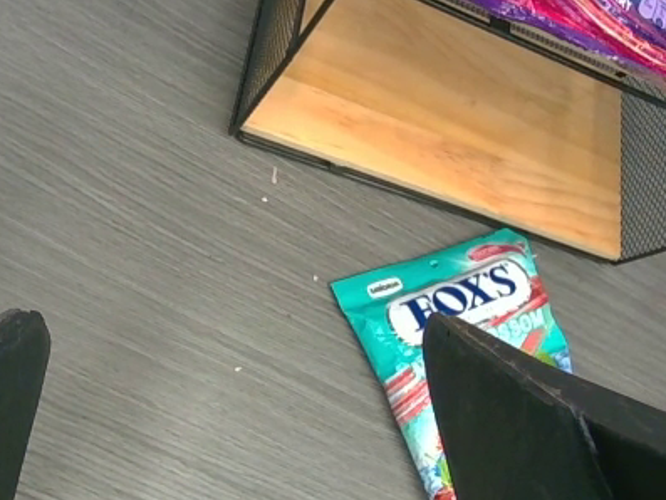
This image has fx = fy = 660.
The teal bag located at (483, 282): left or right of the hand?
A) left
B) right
B
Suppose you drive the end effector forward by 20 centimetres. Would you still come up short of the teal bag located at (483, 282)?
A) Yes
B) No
B
